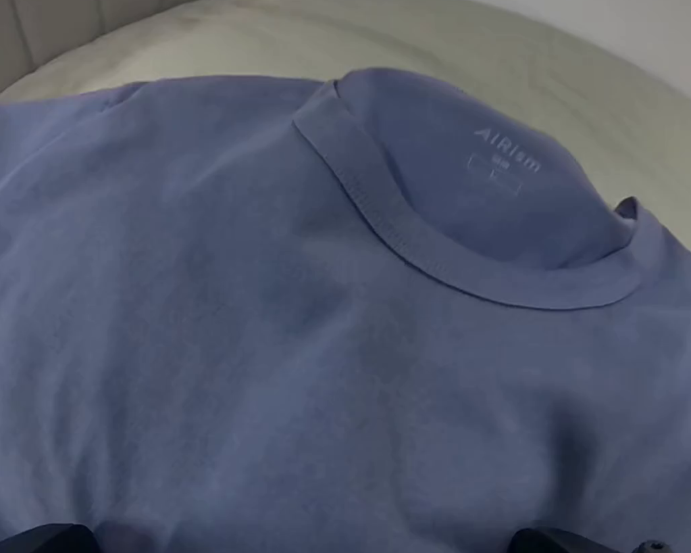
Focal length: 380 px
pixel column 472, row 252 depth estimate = 0.132 meters
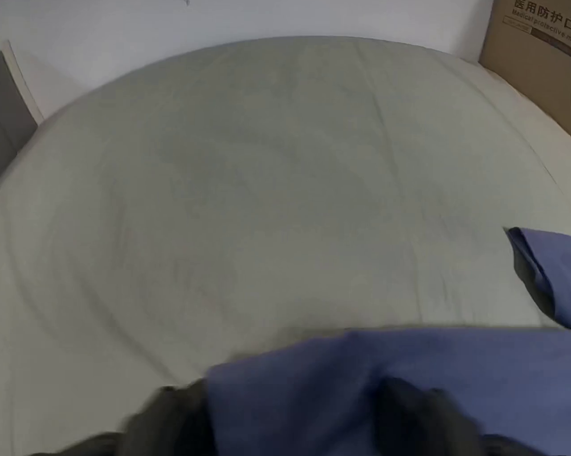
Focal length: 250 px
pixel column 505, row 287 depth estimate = 0.107 meters
